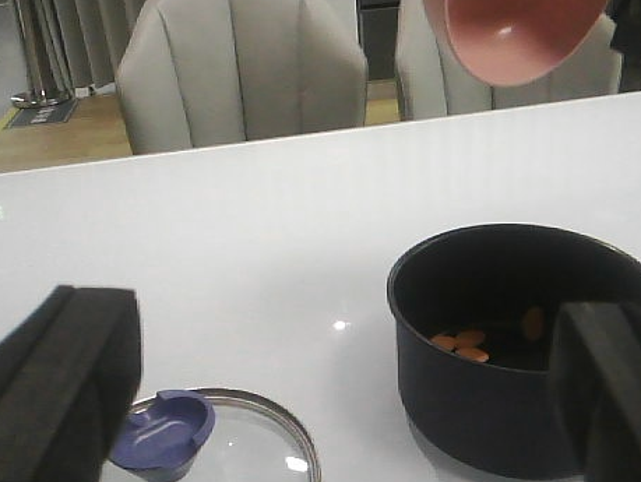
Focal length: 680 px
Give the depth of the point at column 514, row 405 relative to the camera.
0.379 metres
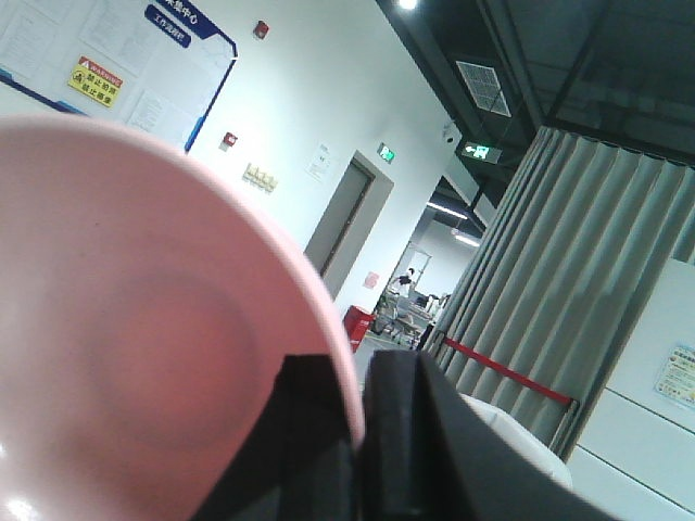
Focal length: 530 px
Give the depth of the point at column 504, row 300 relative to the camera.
3.922 metres
